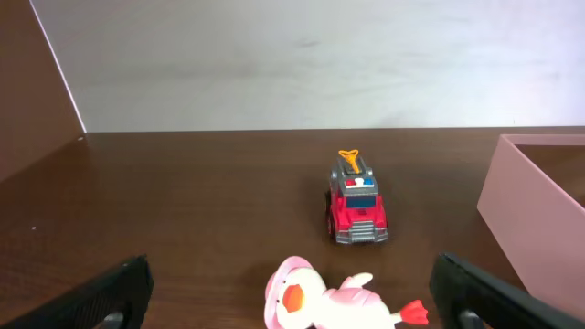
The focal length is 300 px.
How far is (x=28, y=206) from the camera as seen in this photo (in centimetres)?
44.2

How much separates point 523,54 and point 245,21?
501 millimetres

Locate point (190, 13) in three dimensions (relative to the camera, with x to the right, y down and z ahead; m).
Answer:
(-0.191, -0.281, 0.544)

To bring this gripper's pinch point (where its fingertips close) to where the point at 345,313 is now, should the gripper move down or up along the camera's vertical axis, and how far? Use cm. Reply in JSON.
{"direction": "down", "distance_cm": 7.9}

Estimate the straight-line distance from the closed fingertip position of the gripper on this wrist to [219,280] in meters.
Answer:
0.238

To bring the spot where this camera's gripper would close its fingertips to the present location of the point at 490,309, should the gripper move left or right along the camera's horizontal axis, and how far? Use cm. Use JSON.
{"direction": "right", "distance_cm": 4.7}

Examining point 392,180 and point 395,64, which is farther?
point 395,64

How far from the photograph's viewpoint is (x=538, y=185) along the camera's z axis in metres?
0.254

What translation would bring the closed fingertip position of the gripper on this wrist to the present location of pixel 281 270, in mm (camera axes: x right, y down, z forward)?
(-9, 52, 146)

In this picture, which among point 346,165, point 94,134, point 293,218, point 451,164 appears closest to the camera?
point 346,165

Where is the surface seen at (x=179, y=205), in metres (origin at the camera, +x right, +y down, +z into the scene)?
(-0.163, 0.057, 0.423)

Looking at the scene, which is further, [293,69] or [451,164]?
[293,69]

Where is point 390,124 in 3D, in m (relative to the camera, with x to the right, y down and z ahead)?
(0.199, -0.083, 0.610)

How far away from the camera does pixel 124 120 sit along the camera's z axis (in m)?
0.668

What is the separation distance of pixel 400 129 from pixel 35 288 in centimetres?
60.6

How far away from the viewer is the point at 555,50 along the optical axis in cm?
51.3

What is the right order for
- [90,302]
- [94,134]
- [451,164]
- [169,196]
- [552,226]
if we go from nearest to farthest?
[90,302] < [552,226] < [169,196] < [451,164] < [94,134]

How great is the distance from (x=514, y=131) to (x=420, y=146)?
202 mm

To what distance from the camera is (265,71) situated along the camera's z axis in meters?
0.582

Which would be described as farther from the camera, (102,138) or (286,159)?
(102,138)

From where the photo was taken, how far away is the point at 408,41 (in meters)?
0.530

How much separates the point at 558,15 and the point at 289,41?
1.480ft

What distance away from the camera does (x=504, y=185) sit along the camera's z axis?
12.05 inches

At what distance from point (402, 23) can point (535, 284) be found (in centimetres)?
44.0

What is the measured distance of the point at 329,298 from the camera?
0.236 metres

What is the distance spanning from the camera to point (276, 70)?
57.9cm
